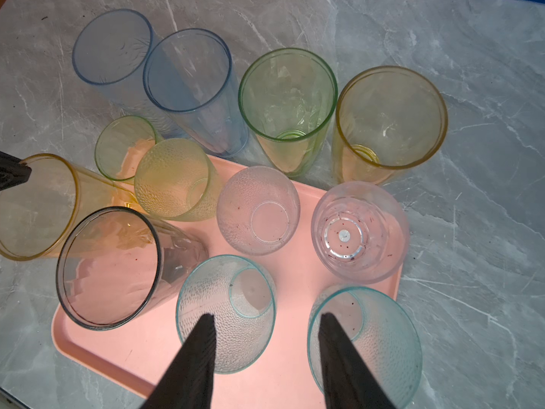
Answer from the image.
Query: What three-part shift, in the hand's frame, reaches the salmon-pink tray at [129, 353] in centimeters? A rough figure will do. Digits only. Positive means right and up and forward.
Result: -17, -22, +13
